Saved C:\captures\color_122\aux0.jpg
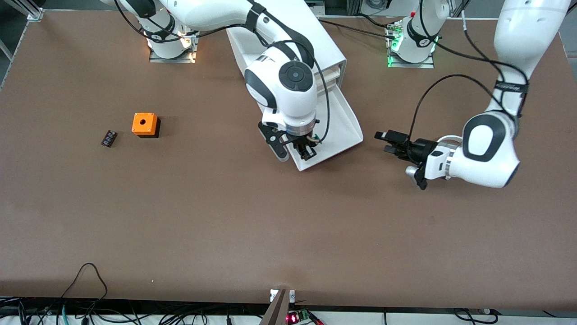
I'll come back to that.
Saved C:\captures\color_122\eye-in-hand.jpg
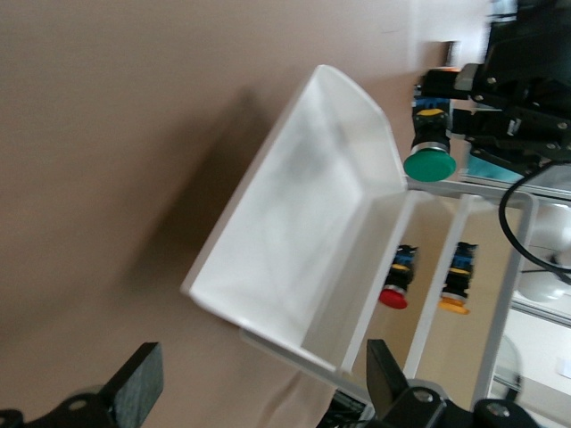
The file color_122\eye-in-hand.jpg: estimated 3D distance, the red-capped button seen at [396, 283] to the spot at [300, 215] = 145 millimetres
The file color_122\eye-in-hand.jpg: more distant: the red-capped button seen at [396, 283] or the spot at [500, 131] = the red-capped button seen at [396, 283]
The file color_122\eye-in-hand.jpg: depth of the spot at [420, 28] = 758 millimetres
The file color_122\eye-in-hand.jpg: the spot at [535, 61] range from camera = 263 millimetres
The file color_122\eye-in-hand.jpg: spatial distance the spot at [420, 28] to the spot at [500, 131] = 570 millimetres
